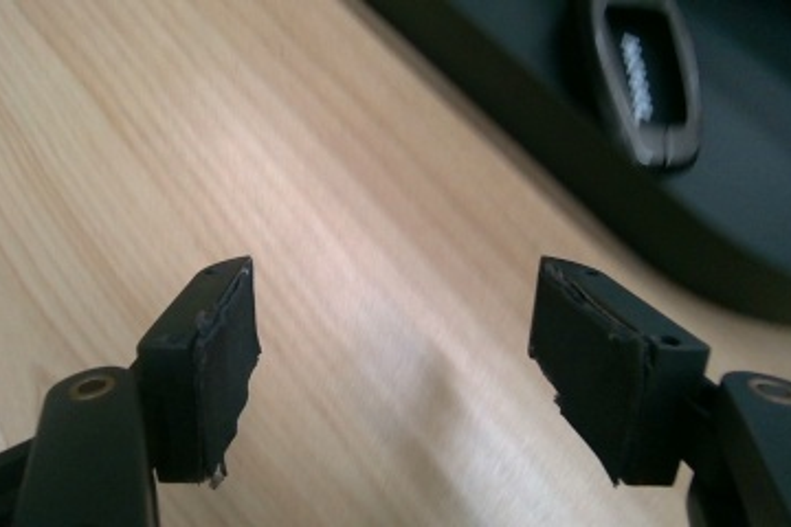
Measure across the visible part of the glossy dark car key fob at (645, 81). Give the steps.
Physical size: about 3.8 cm
Opposite edges: (594, 89), (698, 74)
Apparent size = sqrt((698 - 594)^2 + (89 - 74)^2) = 105 px
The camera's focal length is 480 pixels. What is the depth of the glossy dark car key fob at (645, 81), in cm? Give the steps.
Depth = focal length * physical size / apparent size = 480 * 3.8 / 105 = 17.4 cm
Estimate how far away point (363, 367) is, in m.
0.139
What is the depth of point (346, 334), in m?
0.142
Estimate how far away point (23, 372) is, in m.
0.131
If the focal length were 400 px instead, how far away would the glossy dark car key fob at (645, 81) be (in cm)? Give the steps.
Depth = focal length * physical size / apparent size = 400 * 3.8 / 105 = 14.5 cm
